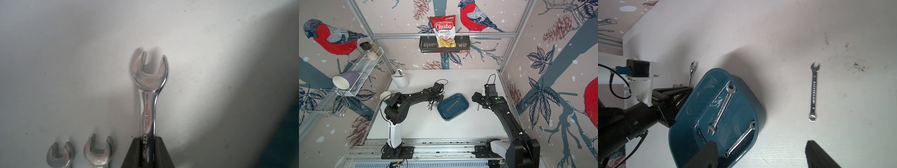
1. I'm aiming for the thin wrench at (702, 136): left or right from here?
left
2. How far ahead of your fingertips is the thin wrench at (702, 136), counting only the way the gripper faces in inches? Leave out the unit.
6.3
